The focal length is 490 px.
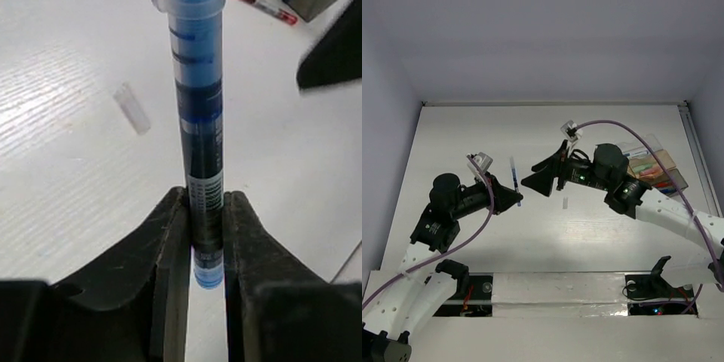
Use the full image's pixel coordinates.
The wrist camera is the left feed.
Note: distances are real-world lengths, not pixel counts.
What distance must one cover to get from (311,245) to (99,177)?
21.2cm

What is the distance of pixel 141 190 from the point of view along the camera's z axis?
1.300 ft

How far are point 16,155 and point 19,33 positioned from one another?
0.334ft

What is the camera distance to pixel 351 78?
188 millimetres

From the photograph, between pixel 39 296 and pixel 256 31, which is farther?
pixel 256 31

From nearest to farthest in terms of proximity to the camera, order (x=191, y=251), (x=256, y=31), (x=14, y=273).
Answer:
(x=191, y=251)
(x=14, y=273)
(x=256, y=31)

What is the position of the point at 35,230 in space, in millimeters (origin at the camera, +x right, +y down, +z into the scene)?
(-99, 33, 350)

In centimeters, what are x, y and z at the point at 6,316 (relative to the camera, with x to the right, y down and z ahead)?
(-1.3, 1.0, 3.8)

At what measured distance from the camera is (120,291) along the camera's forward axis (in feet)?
0.248

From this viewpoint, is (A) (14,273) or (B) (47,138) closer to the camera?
(A) (14,273)

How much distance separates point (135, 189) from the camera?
0.394 m

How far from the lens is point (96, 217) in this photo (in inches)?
14.68

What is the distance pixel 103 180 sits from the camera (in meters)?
0.384

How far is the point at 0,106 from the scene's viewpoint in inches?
14.34

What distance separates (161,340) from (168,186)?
1.062ft

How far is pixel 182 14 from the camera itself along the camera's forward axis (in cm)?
8.2
